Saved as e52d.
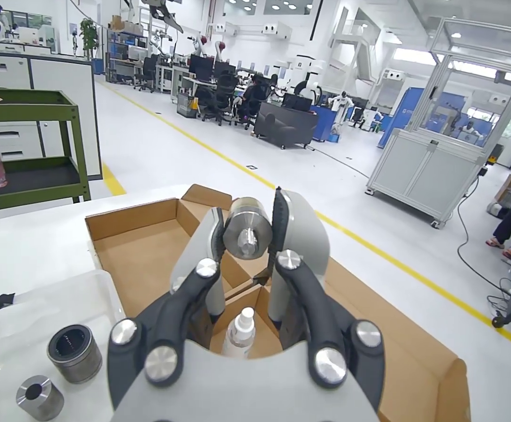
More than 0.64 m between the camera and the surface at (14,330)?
no
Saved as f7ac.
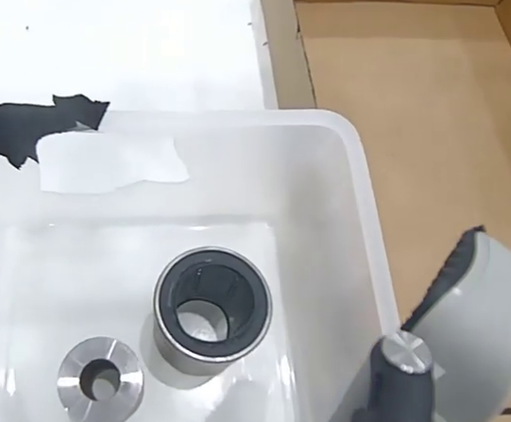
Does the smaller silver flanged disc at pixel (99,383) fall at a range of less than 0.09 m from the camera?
no
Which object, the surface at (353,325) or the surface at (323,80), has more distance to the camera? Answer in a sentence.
I think the surface at (323,80).
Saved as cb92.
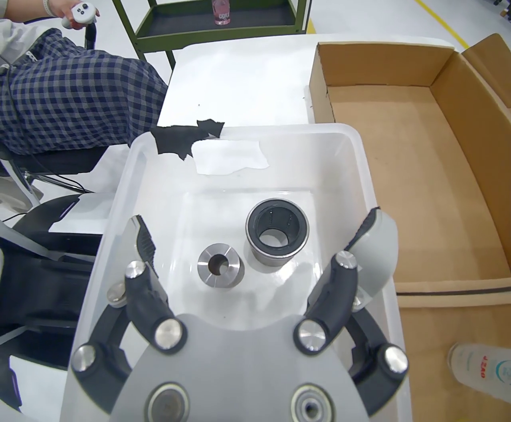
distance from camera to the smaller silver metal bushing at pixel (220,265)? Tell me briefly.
About 0.18 m from the camera.
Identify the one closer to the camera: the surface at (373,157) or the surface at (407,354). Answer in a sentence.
That would be the surface at (407,354).
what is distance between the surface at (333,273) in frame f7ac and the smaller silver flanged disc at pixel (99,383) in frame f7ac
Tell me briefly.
Approximately 0.12 m.
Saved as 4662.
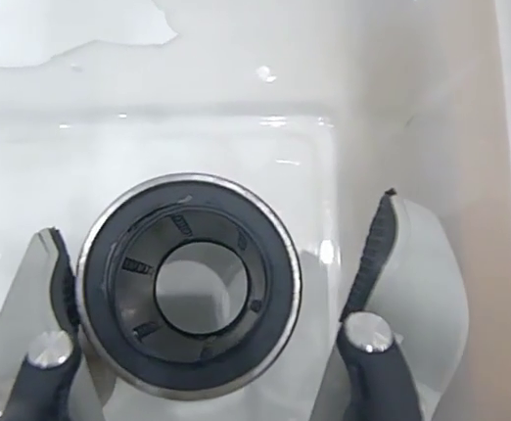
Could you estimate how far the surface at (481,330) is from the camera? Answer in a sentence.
The camera is 0.09 m from the surface at (481,330).
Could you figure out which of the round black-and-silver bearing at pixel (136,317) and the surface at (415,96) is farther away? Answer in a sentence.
The farther one is the surface at (415,96).
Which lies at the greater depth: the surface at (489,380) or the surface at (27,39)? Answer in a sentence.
That would be the surface at (27,39).
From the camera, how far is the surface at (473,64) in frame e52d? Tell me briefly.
2.03 m, roughly.
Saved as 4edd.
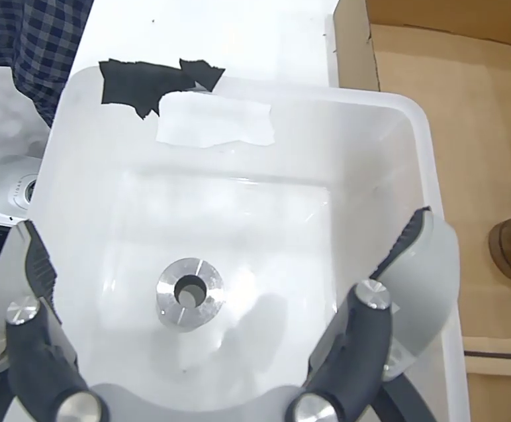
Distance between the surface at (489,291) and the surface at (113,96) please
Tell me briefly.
Around 0.30 m, point to point.
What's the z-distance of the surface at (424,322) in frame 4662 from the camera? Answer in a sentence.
I'd say 0.09 m.
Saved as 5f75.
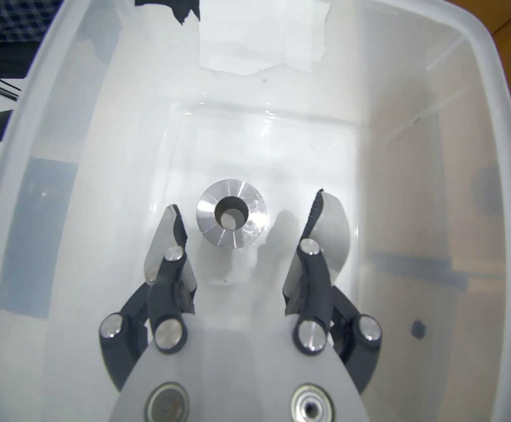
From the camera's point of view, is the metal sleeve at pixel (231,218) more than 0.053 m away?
yes
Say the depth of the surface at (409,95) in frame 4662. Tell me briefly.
Close to 0.13 m.
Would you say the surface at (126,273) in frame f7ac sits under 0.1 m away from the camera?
no
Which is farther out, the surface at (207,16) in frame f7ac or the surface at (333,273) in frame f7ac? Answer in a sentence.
The surface at (207,16) in frame f7ac is deeper.
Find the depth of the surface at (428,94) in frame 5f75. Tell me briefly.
Estimated at 0.11 m.
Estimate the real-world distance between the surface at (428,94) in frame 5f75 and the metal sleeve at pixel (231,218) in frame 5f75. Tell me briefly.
Around 0.15 m, point to point.
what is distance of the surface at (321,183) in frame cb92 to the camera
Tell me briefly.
Roughly 0.22 m from the viewpoint.
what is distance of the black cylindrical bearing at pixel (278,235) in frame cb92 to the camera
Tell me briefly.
0.22 m from the camera.
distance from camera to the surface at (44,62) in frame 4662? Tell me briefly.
About 0.15 m from the camera.
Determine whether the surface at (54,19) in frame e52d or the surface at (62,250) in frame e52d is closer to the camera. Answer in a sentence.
The surface at (62,250) in frame e52d is nearer the lens.
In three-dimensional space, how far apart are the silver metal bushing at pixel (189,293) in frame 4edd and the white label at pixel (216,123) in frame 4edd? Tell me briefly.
roughly 0.11 m
